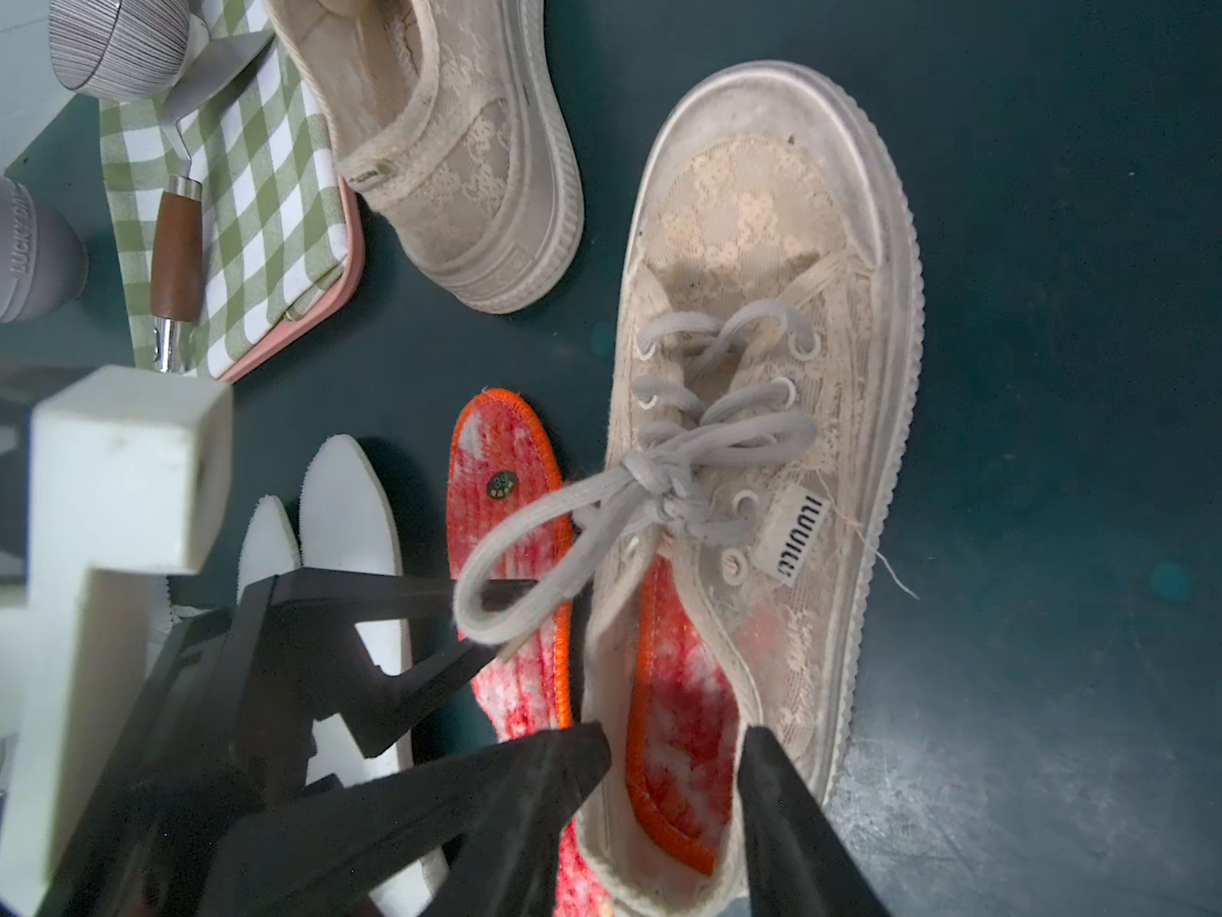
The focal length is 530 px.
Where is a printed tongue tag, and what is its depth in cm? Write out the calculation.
Pixel: (795, 519)
Edge pixels: (768, 574), (808, 492)
Span in the image = √((808 - 768)² + (574 - 492)²) = 91 px
Actual span ≈ 2.4 cm
Distance from the camera = focal length · actual span / span in the image = 530 · 2.4 / 91 = 14.0 cm
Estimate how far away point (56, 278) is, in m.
0.44
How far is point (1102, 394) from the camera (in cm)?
16.2
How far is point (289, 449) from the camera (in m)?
0.34
